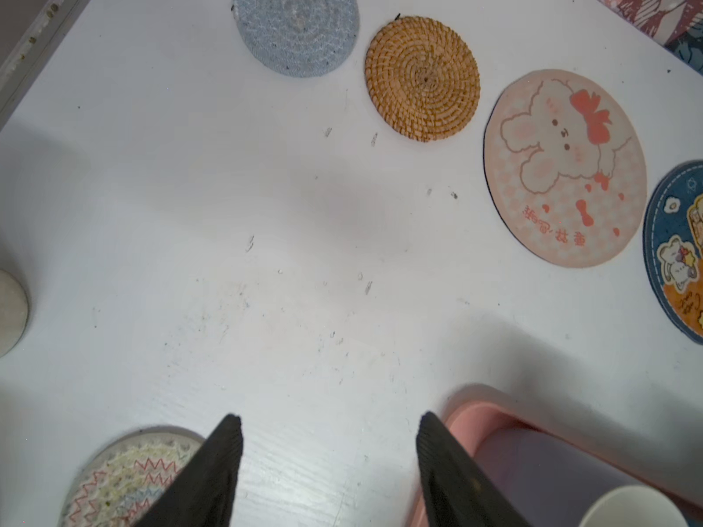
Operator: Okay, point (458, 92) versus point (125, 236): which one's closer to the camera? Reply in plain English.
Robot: It's point (125, 236).
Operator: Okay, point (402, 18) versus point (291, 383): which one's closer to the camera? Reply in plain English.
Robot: It's point (291, 383).
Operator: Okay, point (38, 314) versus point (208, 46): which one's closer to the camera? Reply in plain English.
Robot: It's point (38, 314).
